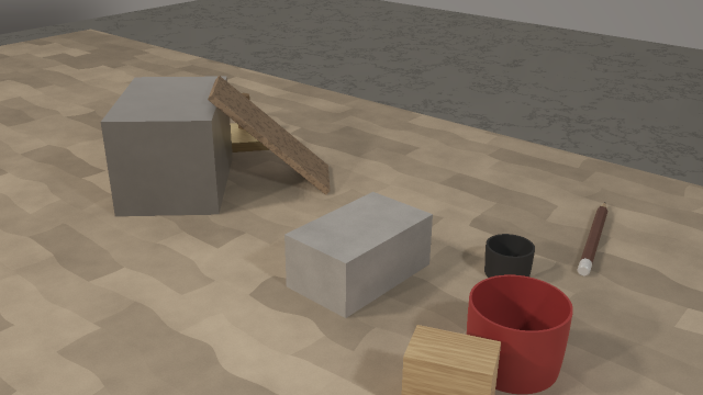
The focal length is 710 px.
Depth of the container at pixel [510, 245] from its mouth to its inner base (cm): 2.2
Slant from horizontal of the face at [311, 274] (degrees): 90
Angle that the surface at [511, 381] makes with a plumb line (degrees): 5
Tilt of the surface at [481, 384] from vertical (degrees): 0
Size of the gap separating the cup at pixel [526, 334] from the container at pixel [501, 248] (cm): 6.2
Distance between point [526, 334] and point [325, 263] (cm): 15.0
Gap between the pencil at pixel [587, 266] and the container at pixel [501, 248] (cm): 3.6
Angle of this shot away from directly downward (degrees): 64
